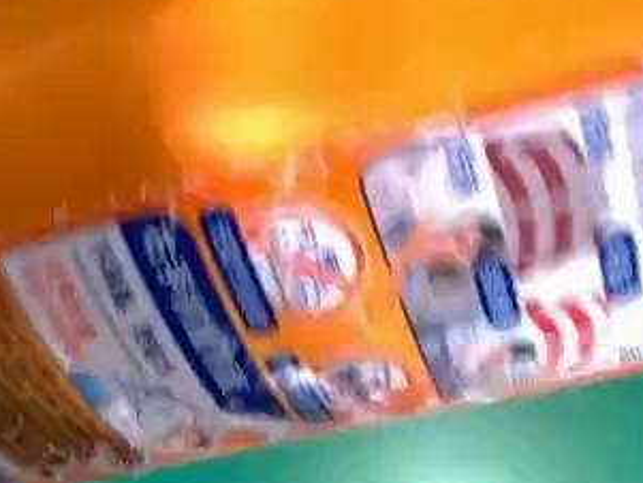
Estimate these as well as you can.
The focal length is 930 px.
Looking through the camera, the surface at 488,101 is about 11 centimetres away.
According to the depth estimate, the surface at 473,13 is 11 centimetres from the camera.
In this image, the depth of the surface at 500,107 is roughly 11 centimetres.
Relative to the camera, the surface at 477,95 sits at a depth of 11 centimetres.
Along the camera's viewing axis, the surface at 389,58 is 11 centimetres out.
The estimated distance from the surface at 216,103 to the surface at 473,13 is 3 centimetres.
